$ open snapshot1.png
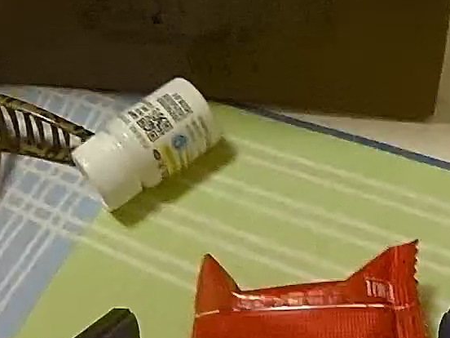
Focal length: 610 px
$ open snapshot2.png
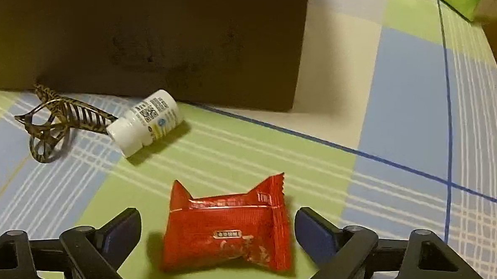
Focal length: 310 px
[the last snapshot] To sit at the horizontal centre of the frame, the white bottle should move right.
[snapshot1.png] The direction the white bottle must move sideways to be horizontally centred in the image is right.
